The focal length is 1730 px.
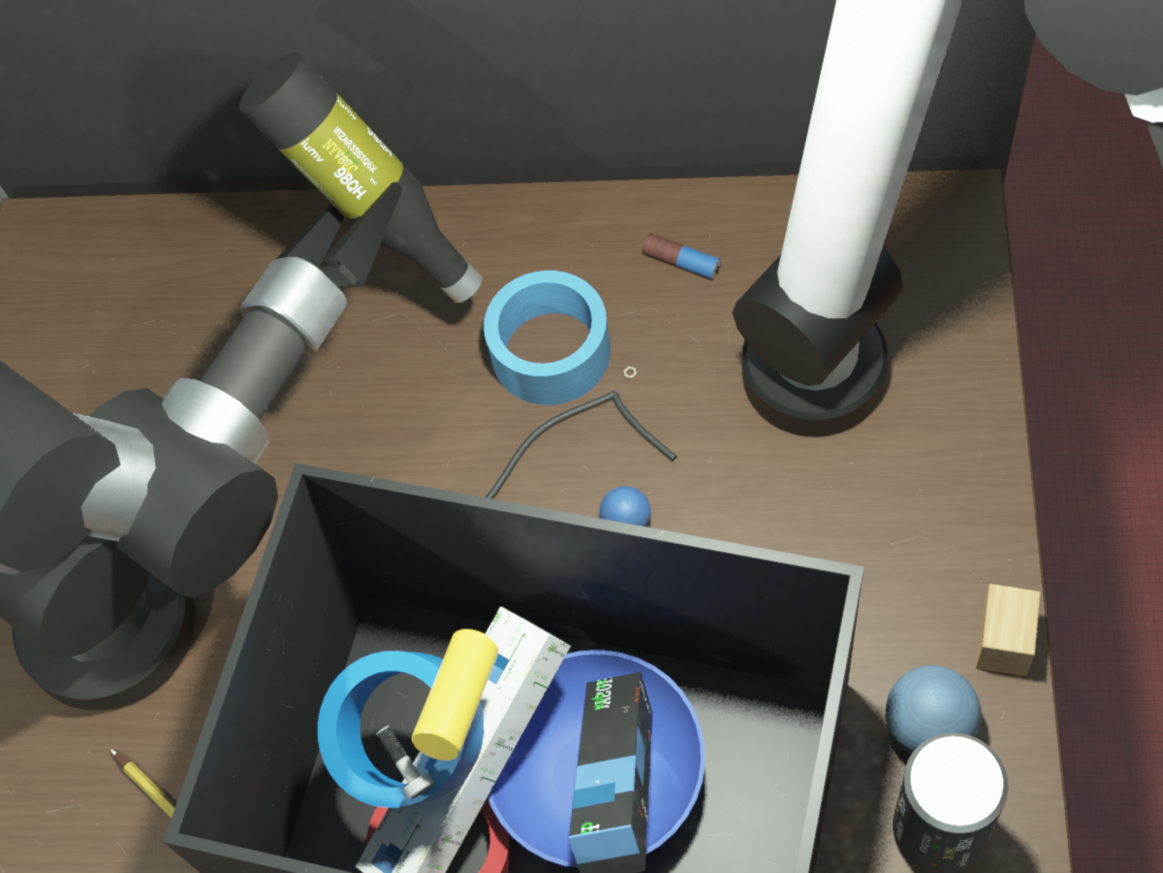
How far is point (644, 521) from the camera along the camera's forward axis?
52.26 inches

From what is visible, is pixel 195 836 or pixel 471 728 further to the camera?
pixel 471 728

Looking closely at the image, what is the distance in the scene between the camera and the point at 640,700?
1.218 meters

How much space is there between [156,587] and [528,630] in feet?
1.052

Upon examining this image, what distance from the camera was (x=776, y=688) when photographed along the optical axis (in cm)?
128.0

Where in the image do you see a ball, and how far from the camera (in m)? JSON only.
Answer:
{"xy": [931, 706], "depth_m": 1.198}

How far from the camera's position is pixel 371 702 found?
4.276ft

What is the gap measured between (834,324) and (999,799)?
35.7 centimetres

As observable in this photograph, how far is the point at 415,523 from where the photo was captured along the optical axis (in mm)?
1181

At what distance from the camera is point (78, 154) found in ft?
5.047

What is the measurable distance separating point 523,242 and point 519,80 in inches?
5.48

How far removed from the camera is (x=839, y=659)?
1.059 meters

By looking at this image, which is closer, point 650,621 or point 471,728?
point 471,728

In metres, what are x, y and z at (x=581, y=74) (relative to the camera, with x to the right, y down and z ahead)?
(0.000, -0.297, 1.420)

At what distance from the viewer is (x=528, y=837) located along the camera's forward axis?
121.1 centimetres

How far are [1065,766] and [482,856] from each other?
2.982ft

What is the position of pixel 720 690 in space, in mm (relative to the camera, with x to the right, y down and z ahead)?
(103, 188, 1283)

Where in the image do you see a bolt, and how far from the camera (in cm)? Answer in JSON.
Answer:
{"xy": [405, 765], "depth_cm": 112.1}

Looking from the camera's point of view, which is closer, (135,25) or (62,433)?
(62,433)
